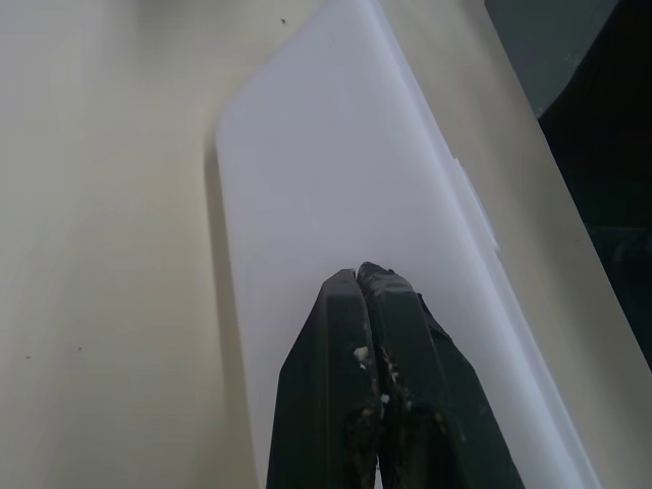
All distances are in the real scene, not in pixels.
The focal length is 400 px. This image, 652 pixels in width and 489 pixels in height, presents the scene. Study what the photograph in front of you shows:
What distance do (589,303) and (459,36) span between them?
8.73 inches

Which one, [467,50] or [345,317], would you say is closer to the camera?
[345,317]

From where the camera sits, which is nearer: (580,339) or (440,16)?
(580,339)

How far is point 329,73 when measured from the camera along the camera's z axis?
126mm

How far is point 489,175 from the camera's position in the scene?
0.242m

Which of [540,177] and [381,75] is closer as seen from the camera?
[381,75]

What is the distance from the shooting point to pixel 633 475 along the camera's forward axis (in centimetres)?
17.4

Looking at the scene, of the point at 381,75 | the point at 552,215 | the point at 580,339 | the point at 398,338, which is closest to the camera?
the point at 398,338

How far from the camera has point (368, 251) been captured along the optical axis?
0.105 m

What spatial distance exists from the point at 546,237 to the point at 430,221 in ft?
0.540

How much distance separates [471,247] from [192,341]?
11.3cm

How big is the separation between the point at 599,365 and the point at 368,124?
176mm

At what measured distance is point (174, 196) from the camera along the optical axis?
184 mm

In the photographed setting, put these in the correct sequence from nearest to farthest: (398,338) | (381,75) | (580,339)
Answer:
(398,338) → (381,75) → (580,339)

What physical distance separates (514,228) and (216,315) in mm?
168

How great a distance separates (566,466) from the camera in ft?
0.258

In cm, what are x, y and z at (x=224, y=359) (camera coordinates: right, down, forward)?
(-3.9, 4.4, 15.5)

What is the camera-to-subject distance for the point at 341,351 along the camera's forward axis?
0.063m

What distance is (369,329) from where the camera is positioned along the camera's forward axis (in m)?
0.067

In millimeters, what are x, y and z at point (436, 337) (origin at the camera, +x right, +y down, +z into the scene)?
(19, 16, 70)

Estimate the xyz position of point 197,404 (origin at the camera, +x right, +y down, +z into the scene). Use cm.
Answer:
(-4.7, 5.8, 14.6)

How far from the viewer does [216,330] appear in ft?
0.524
